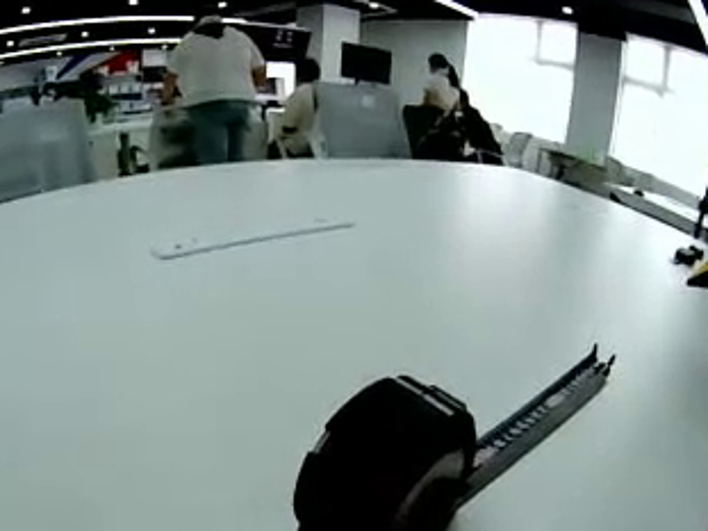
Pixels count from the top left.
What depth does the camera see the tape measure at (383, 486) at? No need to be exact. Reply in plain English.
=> The camera sees the tape measure at (383, 486) at a depth of 6 in.
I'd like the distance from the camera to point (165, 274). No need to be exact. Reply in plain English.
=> The depth of point (165, 274) is 20 in.
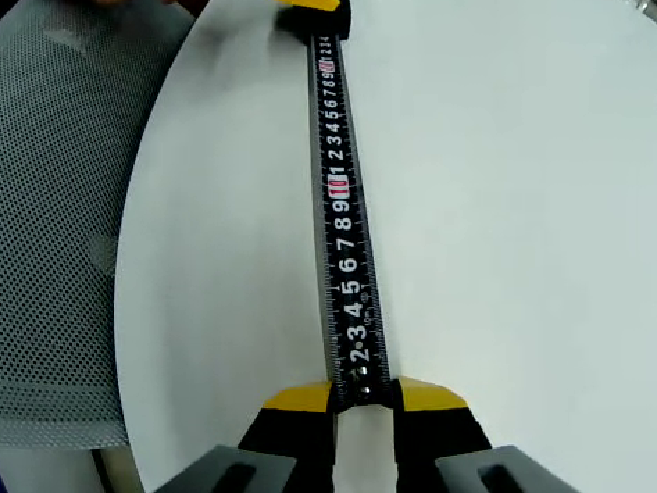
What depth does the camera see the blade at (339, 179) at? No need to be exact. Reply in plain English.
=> The camera sees the blade at (339, 179) at a depth of 6 in.
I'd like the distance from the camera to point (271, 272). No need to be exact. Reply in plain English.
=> The depth of point (271, 272) is 6 in.
